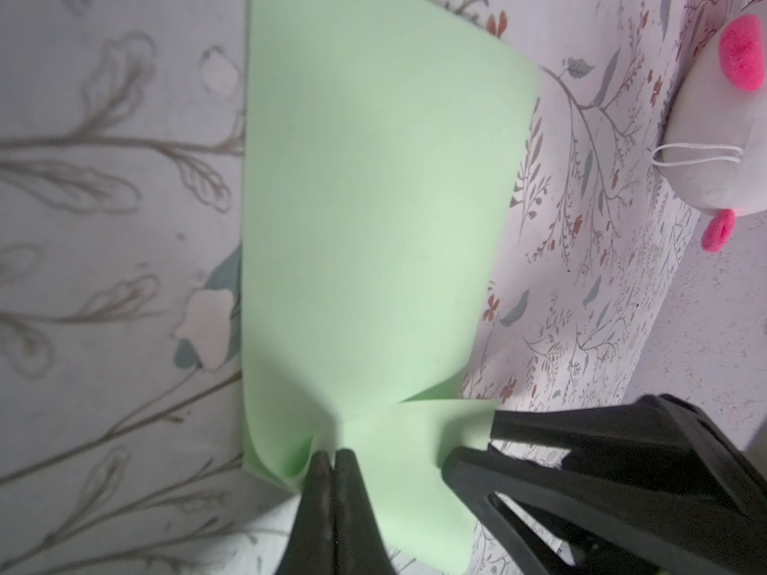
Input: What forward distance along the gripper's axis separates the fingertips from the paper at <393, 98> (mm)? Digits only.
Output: 26
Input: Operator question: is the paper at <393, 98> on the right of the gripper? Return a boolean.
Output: True
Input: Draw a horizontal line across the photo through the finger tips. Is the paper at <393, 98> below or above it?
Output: Above
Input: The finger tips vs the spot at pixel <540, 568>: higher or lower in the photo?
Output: Higher
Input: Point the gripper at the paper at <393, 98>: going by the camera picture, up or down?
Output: up
